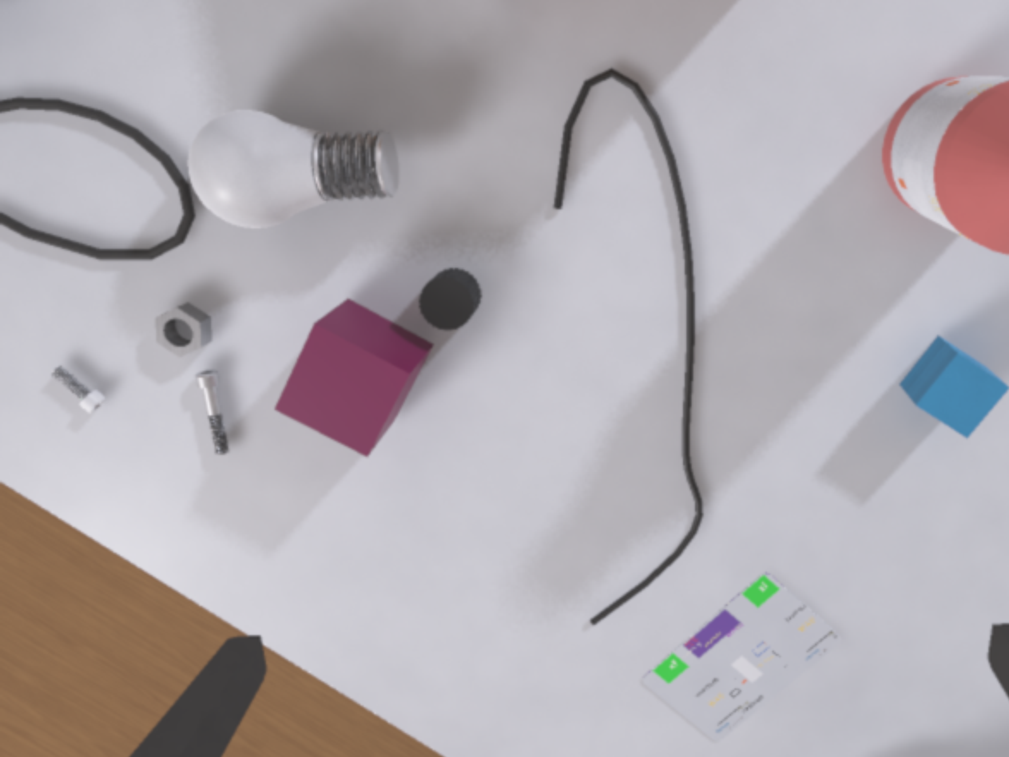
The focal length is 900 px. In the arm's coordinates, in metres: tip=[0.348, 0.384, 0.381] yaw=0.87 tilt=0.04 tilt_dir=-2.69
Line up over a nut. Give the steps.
Nut: pixel (172, 335)
Where the gripper would land: (644, 237)
Offset right in the picture ≈ -0.204 m
Offset up in the picture ≈ -0.040 m
Picture right, in the arm's axes = (cos(yaw), sin(yaw)) = (cos(0.87), sin(0.87)) = (0.645, 0.764)
Picture up, in the arm's axes = (-sin(yaw), cos(yaw)) = (-0.764, 0.645)
Move = offset right × picture right + offset up × picture up = -0.204 × (0.645, 0.764) + (-0.040) × (-0.764, 0.645) = (-0.101, -0.182) m
Target = tip + move = (0.348, 0.384) + (-0.101, -0.182) = (0.247, 0.202) m
Length of the move = √((-0.101)² + (-0.182)²) = 0.208 m
Already lined up (within 0.02 m)? 0.208 ≥ 0.02, so no
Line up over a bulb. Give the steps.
Bulb: pixel (285, 167)
Where the gripper would land: (644, 237)
Offset right in the picture ≈ -0.133 m
Offset up in the picture ≈ 0.033 m
Picture right, in the arm's axes = (cos(yaw), sin(yaw)) = (cos(0.87), sin(0.87)) = (0.645, 0.764)
Picture up, in the arm's axes = (-sin(yaw), cos(yaw)) = (-0.764, 0.645)
Move = offset right × picture right + offset up × picture up = -0.133 × (0.645, 0.764) + 0.033 × (-0.764, 0.645) = (-0.111, -0.080) m
Target = tip + move = (0.348, 0.384) + (-0.111, -0.080) = (0.237, 0.304) m
Length of the move = √((-0.111)² + (-0.080)²) = 0.137 m
Already lined up (within 0.02 m)? 0.137 ≥ 0.02, so no
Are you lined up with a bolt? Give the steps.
Bolt: pixel (213, 409)
Where the gripper would land: (644, 237)
Offset right in the picture ≈ -0.191 m
Offset up in the picture ≈ -0.073 m
Picture right, in the arm's axes = (cos(yaw), sin(yaw)) = (cos(0.87), sin(0.87)) = (0.645, 0.764)
Picture up, in the arm's axes = (-sin(yaw), cos(yaw)) = (-0.764, 0.645)
Move = offset right × picture right + offset up × picture up = -0.191 × (0.645, 0.764) + (-0.073) × (-0.764, 0.645) = (-0.067, -0.193) m
Target = tip + move = (0.348, 0.384) + (-0.067, -0.193) = (0.281, 0.191) m
Length of the move = √((-0.067)² + (-0.193)²) = 0.204 m
Lined up (within 0.02 m)? 0.204 ≥ 0.02, so no
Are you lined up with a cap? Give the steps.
Cap: pixel (450, 299)
Where the gripper would land: (644, 237)
Offset right in the picture ≈ -0.079 m
Offset up in the picture ≈ -0.021 m
Picture right, in the arm's axes = (cos(yaw), sin(yaw)) = (cos(0.87), sin(0.87)) = (0.645, 0.764)
Picture up, in the arm's axes = (-sin(yaw), cos(yaw)) = (-0.764, 0.645)
Move = offset right × picture right + offset up × picture up = -0.079 × (0.645, 0.764) + (-0.021) × (-0.764, 0.645) = (-0.035, -0.074) m
Target = tip + move = (0.348, 0.384) + (-0.035, -0.074) = (0.313, 0.310) m
Length of the move = √((-0.035)² + (-0.074)²) = 0.082 m
Lined up (within 0.02 m)? 0.082 ≥ 0.02, so no
